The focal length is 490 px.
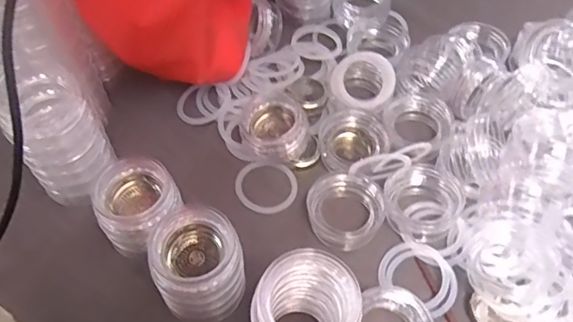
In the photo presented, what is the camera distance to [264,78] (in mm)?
539

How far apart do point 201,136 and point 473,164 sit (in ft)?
0.864

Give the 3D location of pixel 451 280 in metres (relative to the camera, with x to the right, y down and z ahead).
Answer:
(0.141, 0.102, 0.419)

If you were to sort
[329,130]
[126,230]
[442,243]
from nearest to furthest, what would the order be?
[126,230] → [442,243] → [329,130]

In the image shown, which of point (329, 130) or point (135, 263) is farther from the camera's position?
point (329, 130)

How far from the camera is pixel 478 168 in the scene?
436mm

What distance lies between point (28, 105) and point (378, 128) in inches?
12.23

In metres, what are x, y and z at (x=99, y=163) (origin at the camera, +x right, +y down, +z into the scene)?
(-0.168, 0.002, 0.442)

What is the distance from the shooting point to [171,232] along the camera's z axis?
37.1cm

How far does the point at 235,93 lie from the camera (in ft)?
1.734

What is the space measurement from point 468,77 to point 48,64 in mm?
385

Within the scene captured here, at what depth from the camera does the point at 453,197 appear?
17.31 inches

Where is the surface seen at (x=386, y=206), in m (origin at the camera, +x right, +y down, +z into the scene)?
(0.092, 0.042, 0.451)

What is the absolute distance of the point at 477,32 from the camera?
0.561m

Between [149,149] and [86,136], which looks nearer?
[86,136]

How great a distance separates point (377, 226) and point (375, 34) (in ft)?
0.776

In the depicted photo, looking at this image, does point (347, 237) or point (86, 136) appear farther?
point (347, 237)

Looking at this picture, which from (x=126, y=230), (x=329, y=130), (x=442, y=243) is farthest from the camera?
(x=329, y=130)

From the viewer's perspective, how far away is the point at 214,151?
497 millimetres

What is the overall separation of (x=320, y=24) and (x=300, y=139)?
0.649 ft

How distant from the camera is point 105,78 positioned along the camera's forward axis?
0.527m

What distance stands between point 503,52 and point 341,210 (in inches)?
10.54

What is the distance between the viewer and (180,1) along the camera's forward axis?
39.3cm
